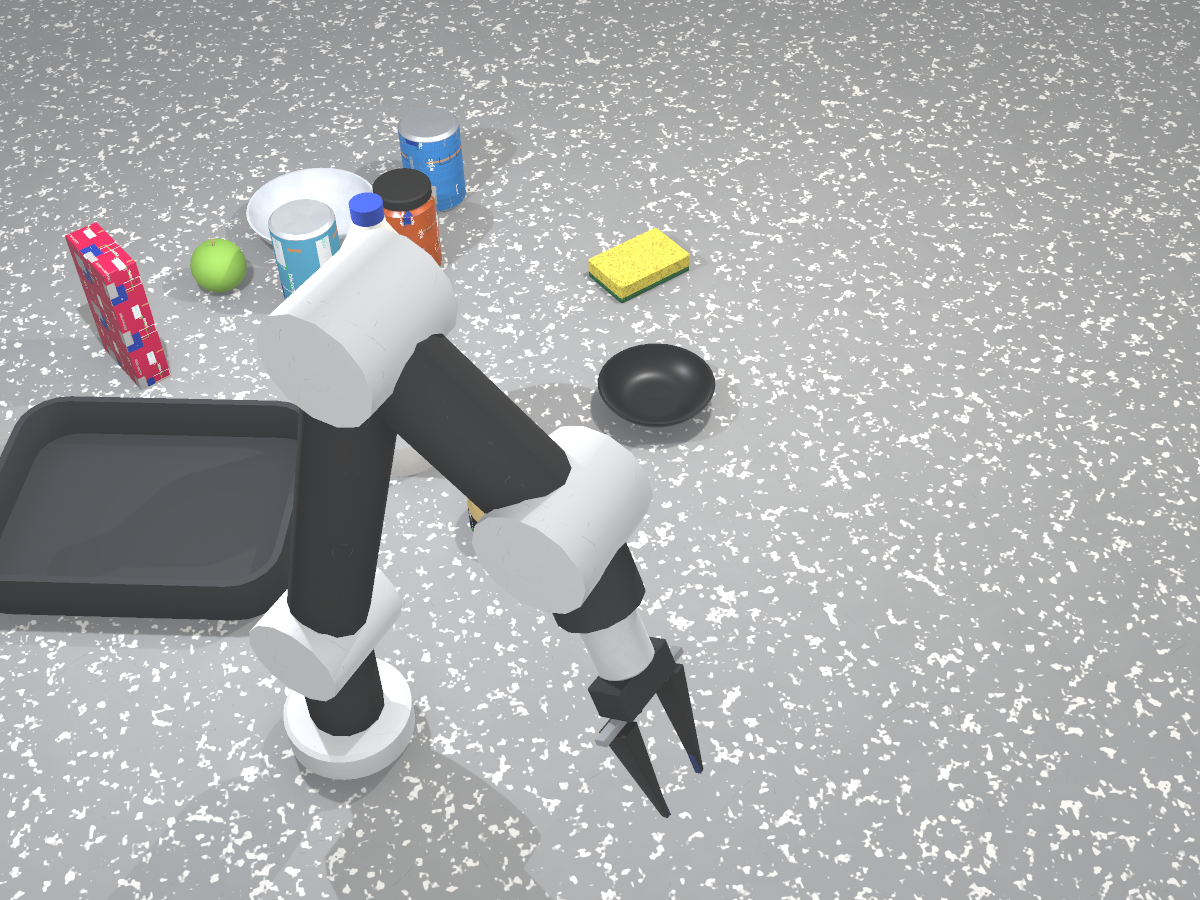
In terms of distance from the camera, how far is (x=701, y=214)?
1.775m

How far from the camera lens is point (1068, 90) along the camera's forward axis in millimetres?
1957

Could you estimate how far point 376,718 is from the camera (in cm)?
122.5

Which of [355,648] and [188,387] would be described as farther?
[188,387]

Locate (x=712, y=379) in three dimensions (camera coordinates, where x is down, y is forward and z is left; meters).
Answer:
(-0.075, 1.526, -0.120)

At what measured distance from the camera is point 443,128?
1718 mm

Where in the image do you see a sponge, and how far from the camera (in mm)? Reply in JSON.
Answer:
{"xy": [638, 265], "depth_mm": 1666}

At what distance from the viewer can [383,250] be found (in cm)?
85.8

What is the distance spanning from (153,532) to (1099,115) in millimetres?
1322

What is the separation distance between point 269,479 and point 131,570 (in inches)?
6.49

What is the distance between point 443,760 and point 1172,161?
1.232 m

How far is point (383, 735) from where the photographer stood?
1217 mm

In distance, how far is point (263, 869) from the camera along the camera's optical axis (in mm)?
1170

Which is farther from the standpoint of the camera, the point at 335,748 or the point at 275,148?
the point at 275,148

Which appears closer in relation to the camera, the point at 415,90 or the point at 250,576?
the point at 250,576

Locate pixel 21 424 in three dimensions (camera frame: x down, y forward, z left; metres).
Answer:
(-0.026, 1.462, 0.589)

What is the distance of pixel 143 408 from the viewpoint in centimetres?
148.8

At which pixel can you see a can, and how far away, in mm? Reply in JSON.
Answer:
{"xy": [302, 240], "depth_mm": 1579}

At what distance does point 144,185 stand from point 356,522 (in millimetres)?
1018
